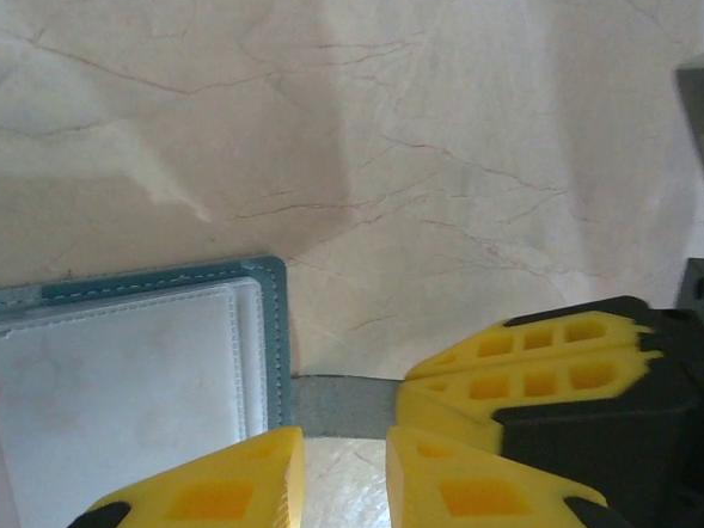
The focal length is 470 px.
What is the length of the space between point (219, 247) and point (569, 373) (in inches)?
3.60

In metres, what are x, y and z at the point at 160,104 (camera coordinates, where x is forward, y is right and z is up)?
(0.105, -0.043, 0.036)

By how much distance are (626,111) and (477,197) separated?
0.10 meters

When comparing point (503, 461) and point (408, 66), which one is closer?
point (503, 461)

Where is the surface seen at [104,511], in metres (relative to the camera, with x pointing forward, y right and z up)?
(0.059, -0.032, -0.032)

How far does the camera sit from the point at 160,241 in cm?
11.2

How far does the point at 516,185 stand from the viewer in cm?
18.5

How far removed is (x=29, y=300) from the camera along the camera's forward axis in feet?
0.32

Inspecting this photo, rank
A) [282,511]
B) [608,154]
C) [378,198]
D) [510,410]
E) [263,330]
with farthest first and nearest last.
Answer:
[608,154], [378,198], [263,330], [510,410], [282,511]

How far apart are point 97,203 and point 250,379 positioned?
2.30 inches

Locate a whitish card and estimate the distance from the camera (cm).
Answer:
(108,392), 10.4 cm

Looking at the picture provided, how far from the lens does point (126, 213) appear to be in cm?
10.6

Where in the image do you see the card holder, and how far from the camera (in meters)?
(270, 332), 0.129 meters

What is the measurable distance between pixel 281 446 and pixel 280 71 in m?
0.09

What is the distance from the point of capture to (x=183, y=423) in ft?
0.38

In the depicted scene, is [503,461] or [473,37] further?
[473,37]

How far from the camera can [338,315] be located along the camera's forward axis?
0.491ft

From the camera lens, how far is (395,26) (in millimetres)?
136

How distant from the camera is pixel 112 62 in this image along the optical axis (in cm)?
9.8
